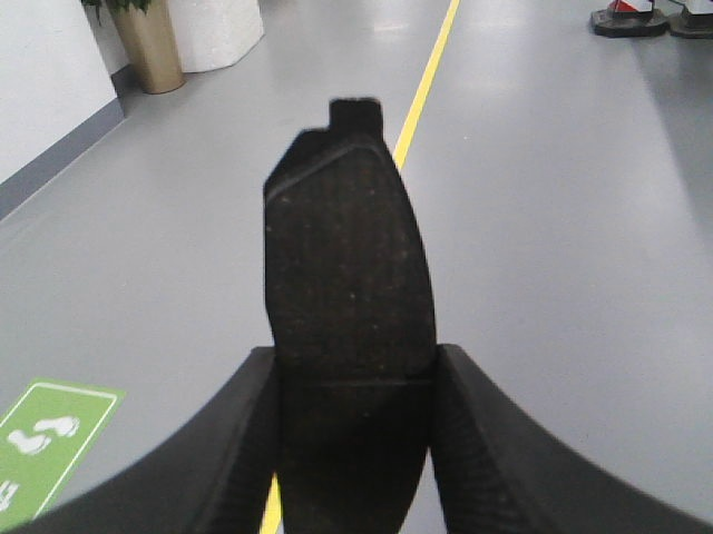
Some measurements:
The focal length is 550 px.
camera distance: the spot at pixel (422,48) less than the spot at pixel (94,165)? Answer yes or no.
No
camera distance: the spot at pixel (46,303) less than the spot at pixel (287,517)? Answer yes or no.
No
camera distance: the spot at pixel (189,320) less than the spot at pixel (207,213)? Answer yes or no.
Yes
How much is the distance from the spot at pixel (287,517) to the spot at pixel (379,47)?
3.41 meters
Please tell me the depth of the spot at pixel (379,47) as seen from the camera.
3.29 meters
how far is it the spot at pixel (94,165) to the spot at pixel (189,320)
1.26 meters
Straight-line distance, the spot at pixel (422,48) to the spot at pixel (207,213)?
1.79 meters
